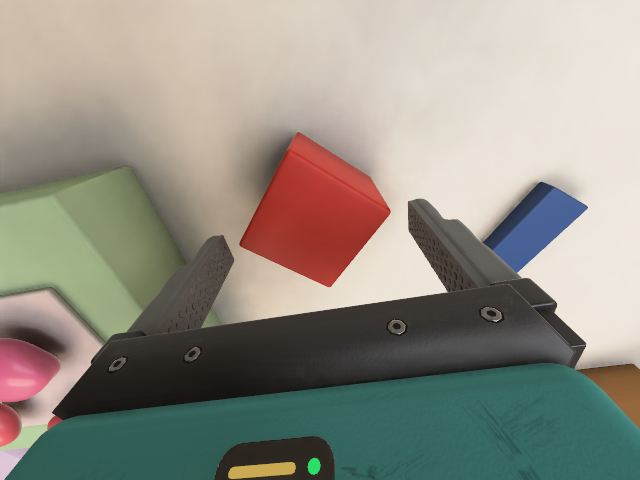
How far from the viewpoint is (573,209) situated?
17.6 centimetres

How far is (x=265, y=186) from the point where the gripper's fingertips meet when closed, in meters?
0.058

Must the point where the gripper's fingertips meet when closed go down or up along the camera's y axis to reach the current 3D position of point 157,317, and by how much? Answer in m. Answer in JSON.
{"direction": "down", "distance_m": 0.035}

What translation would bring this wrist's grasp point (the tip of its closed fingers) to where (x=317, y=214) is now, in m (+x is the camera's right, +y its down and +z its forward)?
(0.002, -0.008, -0.026)

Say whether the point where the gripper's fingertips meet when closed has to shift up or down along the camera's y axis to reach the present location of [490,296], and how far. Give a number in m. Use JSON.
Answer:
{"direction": "down", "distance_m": 0.018}

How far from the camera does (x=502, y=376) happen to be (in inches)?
1.74

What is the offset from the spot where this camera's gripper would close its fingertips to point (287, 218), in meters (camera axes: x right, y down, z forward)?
(-0.014, -0.006, -0.025)

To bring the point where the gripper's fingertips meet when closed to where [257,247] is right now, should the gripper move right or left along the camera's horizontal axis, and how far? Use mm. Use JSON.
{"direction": "left", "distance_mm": 31}

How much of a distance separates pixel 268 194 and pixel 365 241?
2.22 inches

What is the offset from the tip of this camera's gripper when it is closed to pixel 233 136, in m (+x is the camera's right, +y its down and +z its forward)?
(-0.054, -0.063, 0.011)

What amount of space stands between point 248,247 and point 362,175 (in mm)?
85

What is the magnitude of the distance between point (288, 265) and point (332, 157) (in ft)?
0.234

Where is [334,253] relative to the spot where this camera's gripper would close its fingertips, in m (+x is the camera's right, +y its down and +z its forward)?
(0.011, 0.012, -0.014)

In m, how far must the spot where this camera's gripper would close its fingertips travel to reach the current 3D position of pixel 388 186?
0.069

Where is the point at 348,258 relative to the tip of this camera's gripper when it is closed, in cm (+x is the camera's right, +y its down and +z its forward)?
(1.9, 1.5, -1.2)

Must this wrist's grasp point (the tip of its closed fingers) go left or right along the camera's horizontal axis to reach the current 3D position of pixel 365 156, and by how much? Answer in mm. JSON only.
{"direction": "right", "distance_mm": 34}

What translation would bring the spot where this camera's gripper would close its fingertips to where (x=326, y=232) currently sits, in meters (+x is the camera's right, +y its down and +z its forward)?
(0.006, 0.001, -0.021)

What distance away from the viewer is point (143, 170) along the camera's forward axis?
175mm

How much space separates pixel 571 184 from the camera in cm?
18.1

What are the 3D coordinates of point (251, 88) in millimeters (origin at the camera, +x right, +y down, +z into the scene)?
(-41, -91, 150)
